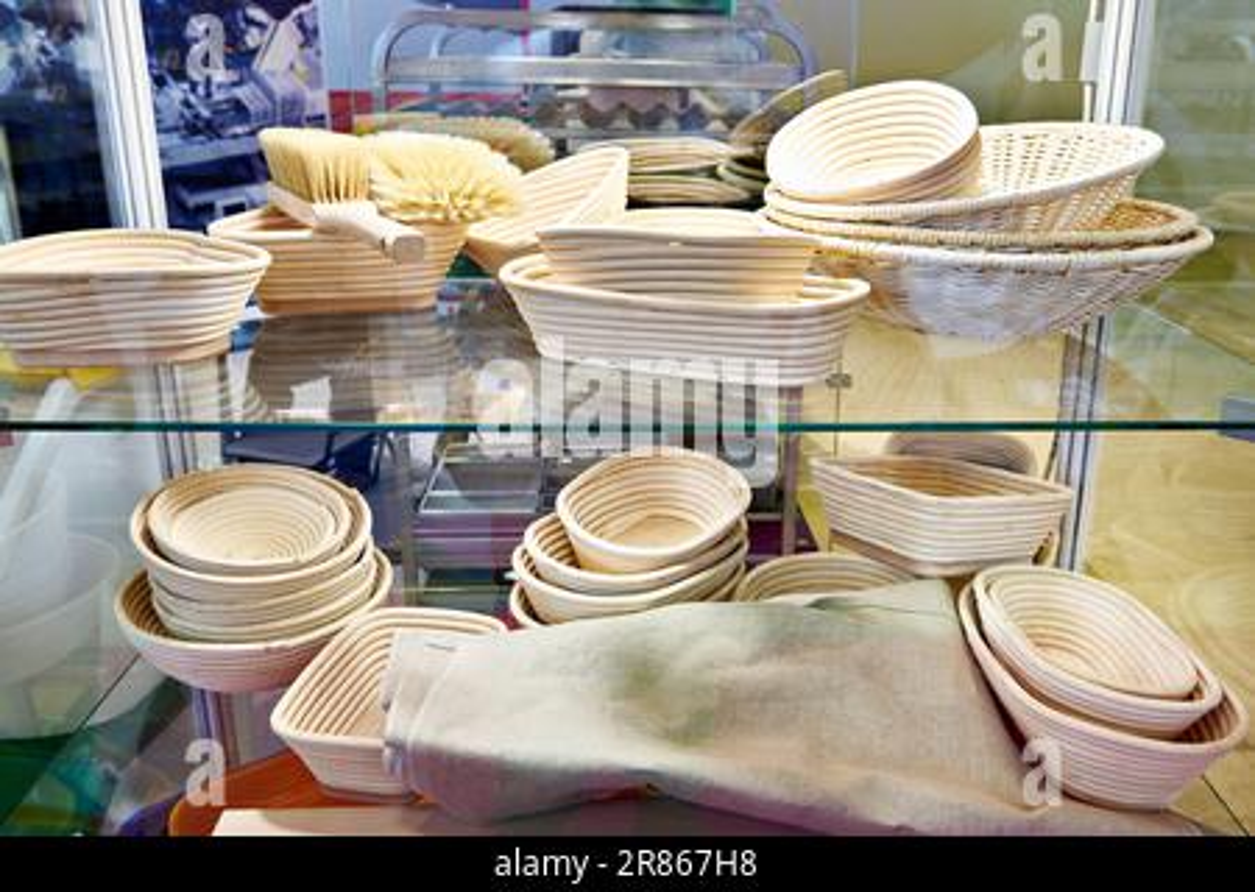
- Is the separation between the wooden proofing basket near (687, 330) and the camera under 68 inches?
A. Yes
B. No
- A.
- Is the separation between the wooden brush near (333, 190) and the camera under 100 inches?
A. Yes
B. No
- A.
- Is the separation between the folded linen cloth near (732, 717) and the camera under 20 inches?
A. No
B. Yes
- A.
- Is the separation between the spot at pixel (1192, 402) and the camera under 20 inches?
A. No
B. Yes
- A.
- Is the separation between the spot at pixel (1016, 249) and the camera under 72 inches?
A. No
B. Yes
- B.
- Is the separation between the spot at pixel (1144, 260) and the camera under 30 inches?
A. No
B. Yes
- A.
